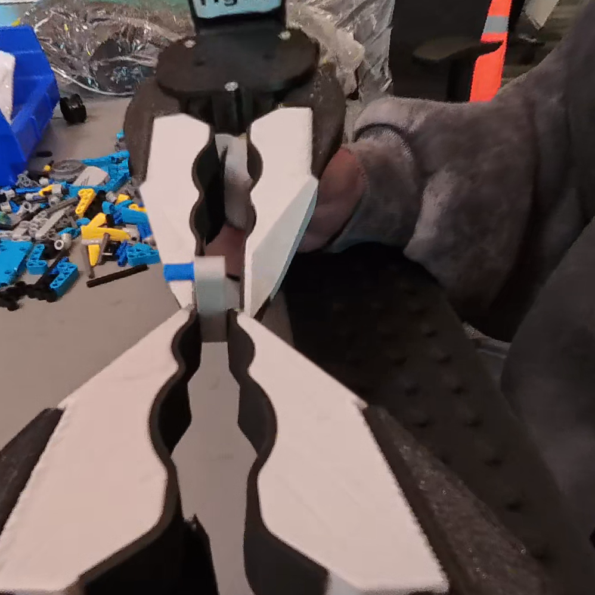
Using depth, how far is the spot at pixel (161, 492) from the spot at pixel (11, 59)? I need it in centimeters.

Best guess: 55.7 centimeters.

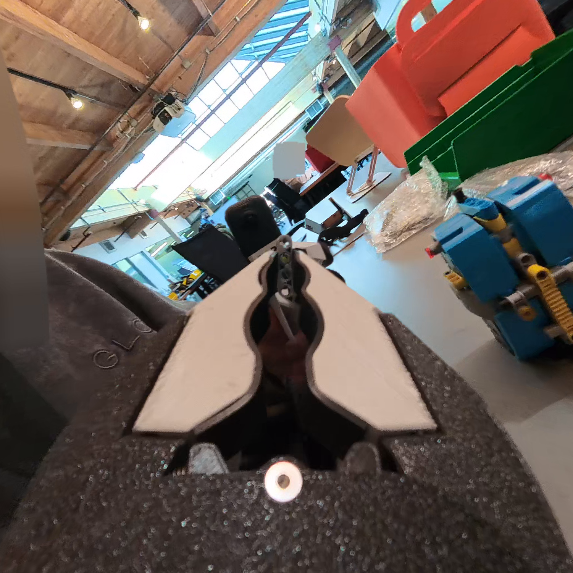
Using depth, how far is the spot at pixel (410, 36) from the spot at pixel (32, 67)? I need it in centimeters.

Best guess: 428.6 centimeters.

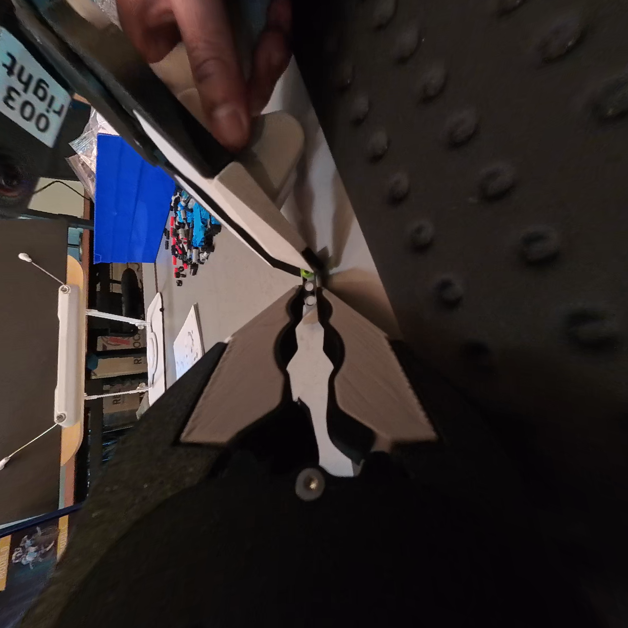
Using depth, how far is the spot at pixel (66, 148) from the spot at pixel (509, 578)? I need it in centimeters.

Best guess: 189.8 centimeters.

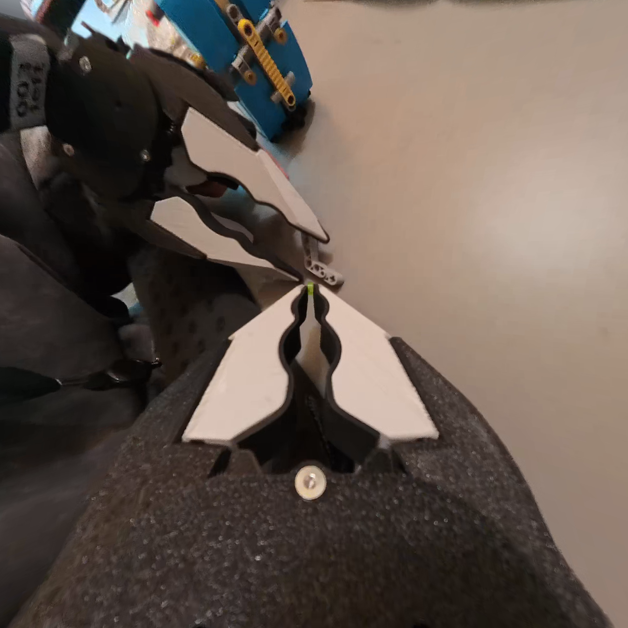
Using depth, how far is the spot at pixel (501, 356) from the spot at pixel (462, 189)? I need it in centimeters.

Best guess: 9.7 centimeters.

